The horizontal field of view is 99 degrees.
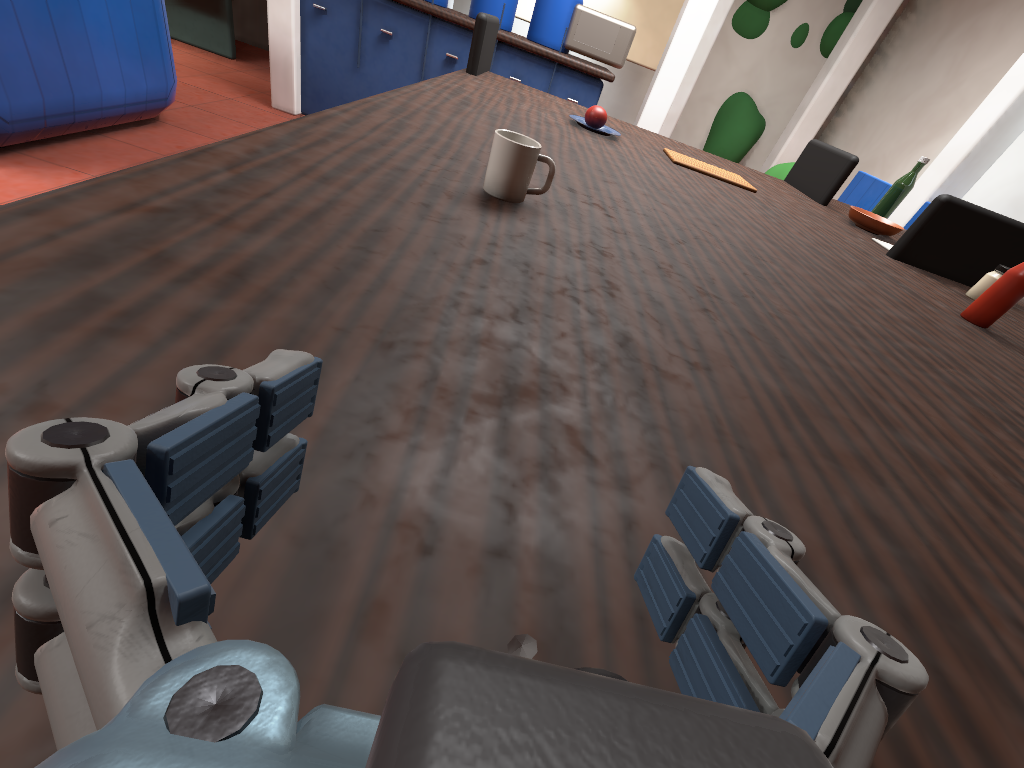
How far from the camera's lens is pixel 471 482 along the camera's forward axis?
0.30 metres

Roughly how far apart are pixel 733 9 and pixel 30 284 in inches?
220.84

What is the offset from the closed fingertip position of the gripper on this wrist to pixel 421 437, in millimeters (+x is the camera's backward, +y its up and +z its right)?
(-174, -8, -59)

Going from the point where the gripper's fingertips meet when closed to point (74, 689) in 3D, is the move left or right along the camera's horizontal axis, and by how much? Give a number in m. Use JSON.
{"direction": "left", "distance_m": 0.060}

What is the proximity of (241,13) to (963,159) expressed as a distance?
20.118 ft

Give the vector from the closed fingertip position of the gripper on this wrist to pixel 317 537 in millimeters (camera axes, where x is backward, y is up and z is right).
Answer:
(-99, -55, -102)

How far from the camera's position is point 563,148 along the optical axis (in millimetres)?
1296

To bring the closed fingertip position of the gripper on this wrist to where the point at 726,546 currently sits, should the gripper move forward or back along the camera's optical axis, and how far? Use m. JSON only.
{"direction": "back", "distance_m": 0.023}

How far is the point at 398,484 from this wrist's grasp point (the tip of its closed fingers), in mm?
158

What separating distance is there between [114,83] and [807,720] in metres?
3.10

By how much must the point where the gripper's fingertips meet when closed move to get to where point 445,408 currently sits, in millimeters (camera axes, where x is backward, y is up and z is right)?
(-203, 11, -46)

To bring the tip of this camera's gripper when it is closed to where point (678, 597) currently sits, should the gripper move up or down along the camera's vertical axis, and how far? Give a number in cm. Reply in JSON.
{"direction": "down", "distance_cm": 3.2}

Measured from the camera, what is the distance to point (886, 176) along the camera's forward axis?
11.836 feet

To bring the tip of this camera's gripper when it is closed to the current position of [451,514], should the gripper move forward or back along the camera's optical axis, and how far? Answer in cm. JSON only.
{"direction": "forward", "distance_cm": 13.4}

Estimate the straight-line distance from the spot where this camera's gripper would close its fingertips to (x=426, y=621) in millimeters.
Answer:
130

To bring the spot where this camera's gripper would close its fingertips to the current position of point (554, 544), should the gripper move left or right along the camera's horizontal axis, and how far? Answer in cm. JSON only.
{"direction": "right", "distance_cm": 3.4}

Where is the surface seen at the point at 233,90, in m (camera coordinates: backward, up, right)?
(-3.305, 2.200, -2.087)

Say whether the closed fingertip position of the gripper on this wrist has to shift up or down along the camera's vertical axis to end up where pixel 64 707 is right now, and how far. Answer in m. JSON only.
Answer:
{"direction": "down", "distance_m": 0.018}

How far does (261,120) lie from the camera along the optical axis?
2990 millimetres

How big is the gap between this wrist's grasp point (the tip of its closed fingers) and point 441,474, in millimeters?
163
